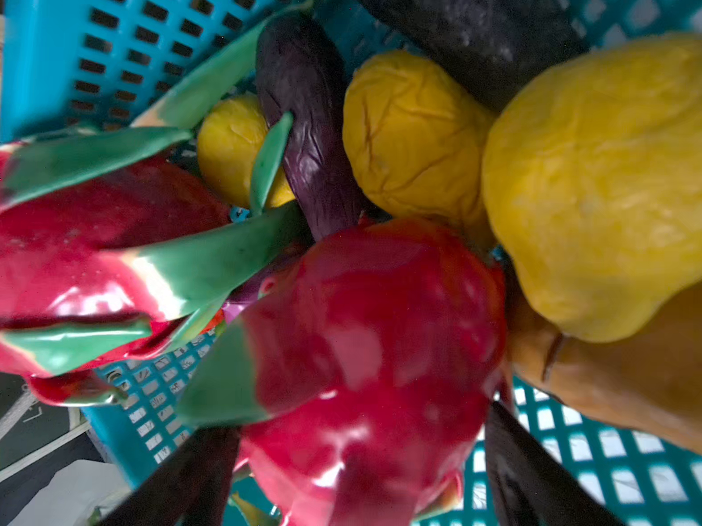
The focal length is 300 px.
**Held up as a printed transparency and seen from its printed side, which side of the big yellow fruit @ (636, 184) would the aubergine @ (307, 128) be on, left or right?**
Left.

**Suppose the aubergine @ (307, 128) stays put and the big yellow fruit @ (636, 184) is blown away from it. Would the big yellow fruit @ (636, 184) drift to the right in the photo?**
Yes.

